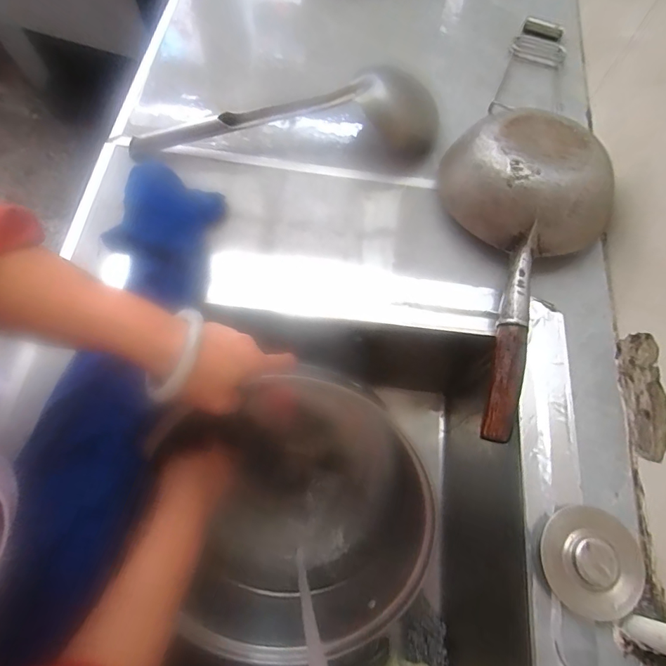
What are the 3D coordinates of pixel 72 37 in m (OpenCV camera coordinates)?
(-0.726, -0.824, 1.158)

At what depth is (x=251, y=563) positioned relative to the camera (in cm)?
50.1

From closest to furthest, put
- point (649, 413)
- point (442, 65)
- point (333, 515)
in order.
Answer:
point (649, 413) < point (333, 515) < point (442, 65)

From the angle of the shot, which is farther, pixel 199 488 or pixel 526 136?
pixel 526 136

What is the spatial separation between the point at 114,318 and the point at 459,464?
49.1 cm

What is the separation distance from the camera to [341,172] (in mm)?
505

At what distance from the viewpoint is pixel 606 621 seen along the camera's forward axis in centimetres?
33.7

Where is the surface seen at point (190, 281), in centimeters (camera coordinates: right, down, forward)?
(-14.7, -5.3, 42.8)

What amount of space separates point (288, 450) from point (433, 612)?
265 millimetres

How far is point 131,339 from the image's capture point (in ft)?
0.98

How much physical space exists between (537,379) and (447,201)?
8.32 inches

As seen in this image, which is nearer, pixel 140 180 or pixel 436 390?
pixel 140 180

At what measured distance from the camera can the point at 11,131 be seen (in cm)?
160.1

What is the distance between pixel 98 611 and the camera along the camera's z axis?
0.972ft

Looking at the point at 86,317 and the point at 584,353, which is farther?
the point at 584,353

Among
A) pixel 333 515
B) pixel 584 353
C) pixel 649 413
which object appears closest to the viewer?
pixel 649 413

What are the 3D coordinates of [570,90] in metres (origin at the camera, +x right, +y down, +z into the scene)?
(0.329, -0.335, 0.574)

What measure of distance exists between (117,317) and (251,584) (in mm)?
373

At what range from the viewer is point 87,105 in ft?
4.49

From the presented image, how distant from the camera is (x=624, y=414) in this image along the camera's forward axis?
410 mm

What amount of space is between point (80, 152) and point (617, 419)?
5.854ft

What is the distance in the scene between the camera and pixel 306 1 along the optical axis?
62.3cm

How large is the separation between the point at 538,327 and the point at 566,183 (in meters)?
0.14
